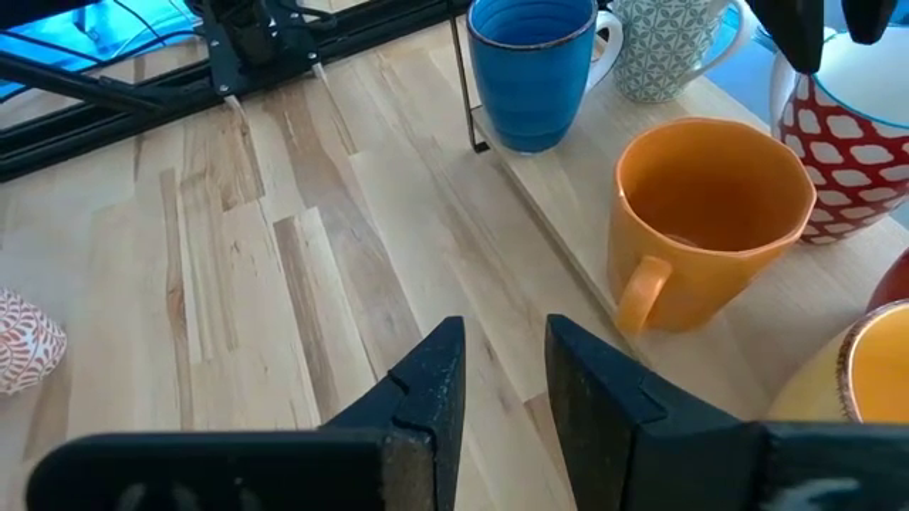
Please estimate the fingertips' distance from the orange mug at (x=715, y=189).
a) 0.315 m
b) 0.210 m
b

Tell me the along-axis distance from the gripper's tips to the glossy blue mug at (x=537, y=90).
a) 0.234 m
b) 0.144 m
c) 0.380 m
a

Is the glossy blue mug at (x=537, y=90) left or right of the gripper, and by how much?
a) left: 0.039 m
b) right: 0.039 m
b

Along the direction of approach, how far does the handle at (x=651, y=274) lie ahead of the tips?
a) 0.097 m
b) 0.047 m
a

How far do the fingertips need to slide left or right to match up with the handle at (x=651, y=274)?
a) left: 0.075 m
b) right: 0.075 m
b

